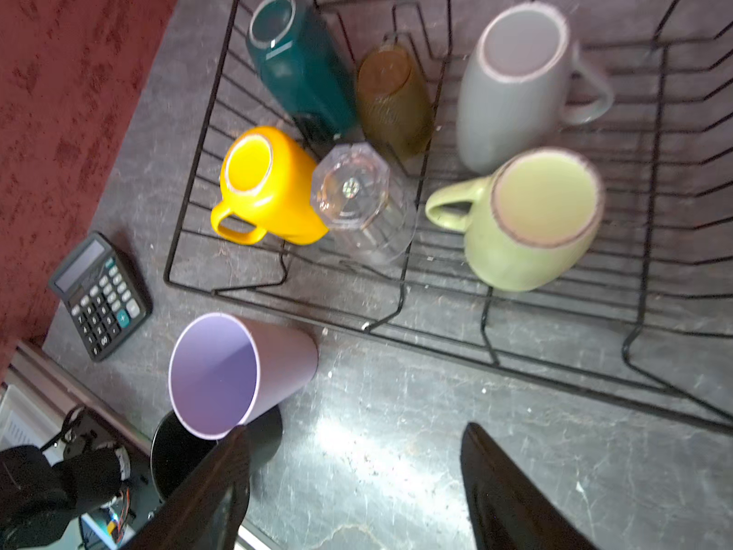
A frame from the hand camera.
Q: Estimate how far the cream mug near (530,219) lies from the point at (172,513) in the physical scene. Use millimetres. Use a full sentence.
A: Between the point at (172,513) and the cream mug near (530,219), the distance is 196 mm.
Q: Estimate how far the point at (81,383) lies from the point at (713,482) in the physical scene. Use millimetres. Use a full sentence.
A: Between the point at (713,482) and the point at (81,383), the distance is 719 mm.
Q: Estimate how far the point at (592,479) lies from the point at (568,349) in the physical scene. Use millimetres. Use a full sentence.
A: Between the point at (568,349) and the point at (592,479), the distance is 97 mm.
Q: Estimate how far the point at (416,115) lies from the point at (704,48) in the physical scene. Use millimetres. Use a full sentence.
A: Between the point at (704,48) and the point at (416,115), the distance is 259 mm.
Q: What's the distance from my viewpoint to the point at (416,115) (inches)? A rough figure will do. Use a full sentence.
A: The z-distance from the camera to the point at (416,115) is 11 in.
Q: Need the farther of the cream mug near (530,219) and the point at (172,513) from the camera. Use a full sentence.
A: Measured from the camera, the farther of the cream mug near (530,219) and the point at (172,513) is the cream mug near (530,219).
